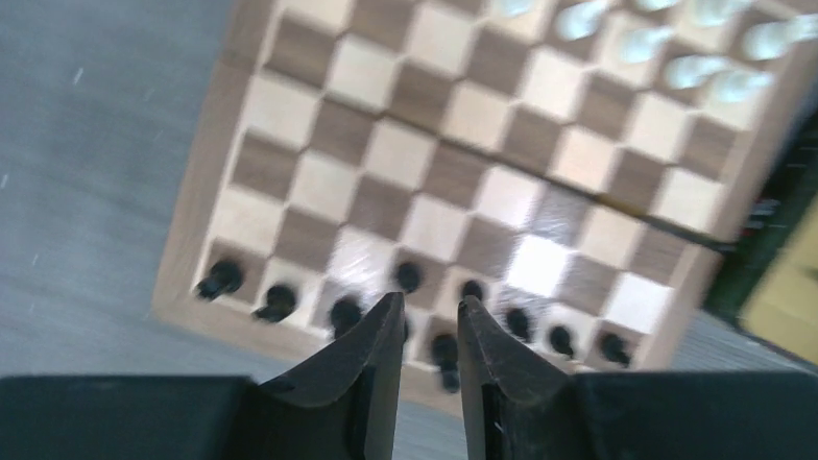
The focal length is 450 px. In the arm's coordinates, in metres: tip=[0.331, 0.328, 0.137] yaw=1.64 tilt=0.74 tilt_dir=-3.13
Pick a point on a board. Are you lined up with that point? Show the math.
Board: at (450, 66)
Going straight down, the gripper lands at: (421, 259)
Offset right in the picture: about 0.015 m
Offset up in the picture: about 0.099 m
Picture right, in the arm's axes = (cos(yaw), sin(yaw)) = (cos(1.64), sin(1.64)) = (-0.069, 0.998)
Picture up, in the arm's axes = (-sin(yaw), cos(yaw)) = (-0.998, -0.069)
Move = offset right * picture right + offset up * picture up = 0.015 * (-0.069, 0.998) + 0.099 * (-0.998, -0.069) = (-0.100, 0.008) m
New position = tip + move = (0.331, 0.328) + (-0.100, 0.008) = (0.231, 0.336) m
Distance to move = sqrt((-0.100)^2 + 0.008^2) = 0.100 m
Lined up (within 0.02 m)? 0.100 >= 0.02, so no
